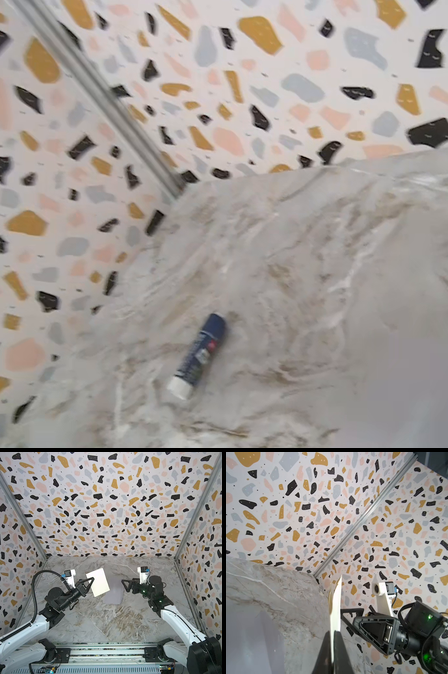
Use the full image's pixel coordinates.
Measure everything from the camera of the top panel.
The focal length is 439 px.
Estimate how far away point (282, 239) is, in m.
0.582
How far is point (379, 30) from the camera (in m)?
0.478
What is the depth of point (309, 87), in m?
0.582
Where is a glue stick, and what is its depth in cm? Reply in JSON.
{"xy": [200, 355], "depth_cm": 50.0}
